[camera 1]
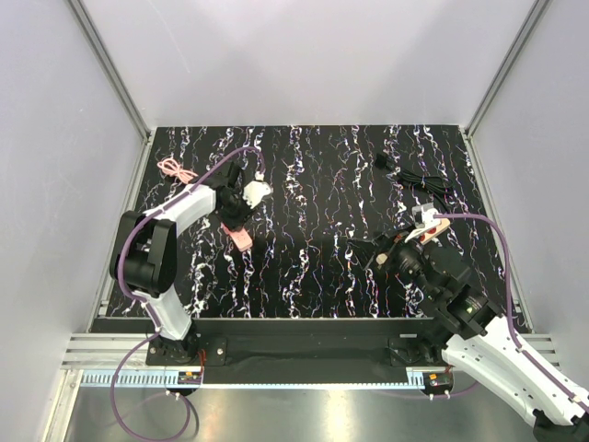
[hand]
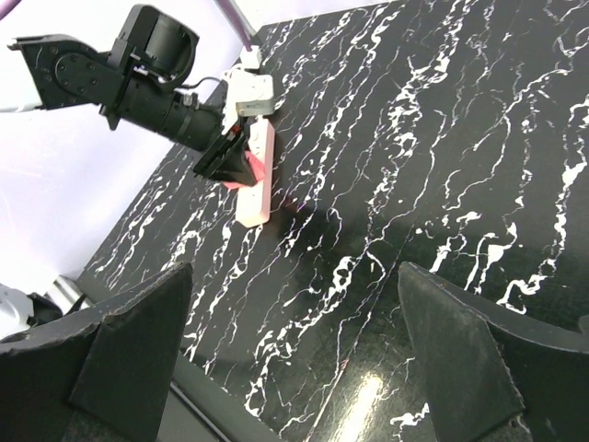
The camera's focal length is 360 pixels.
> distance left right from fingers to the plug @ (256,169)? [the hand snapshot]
About 57mm to the left.
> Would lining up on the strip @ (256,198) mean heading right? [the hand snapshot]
Nope.
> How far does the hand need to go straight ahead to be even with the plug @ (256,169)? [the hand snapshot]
Approximately 320mm.
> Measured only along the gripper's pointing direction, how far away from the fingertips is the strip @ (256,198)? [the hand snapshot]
The strip @ (256,198): 282mm.
